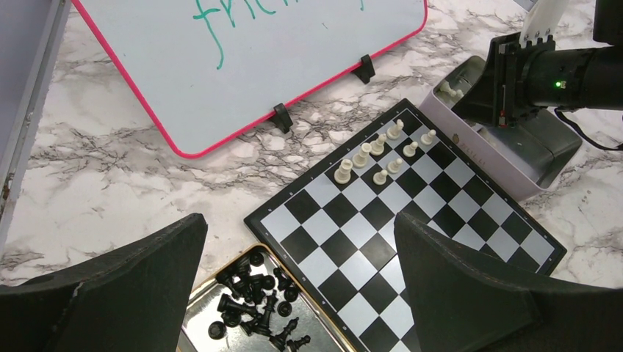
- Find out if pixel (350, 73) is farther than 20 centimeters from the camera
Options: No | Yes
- Yes
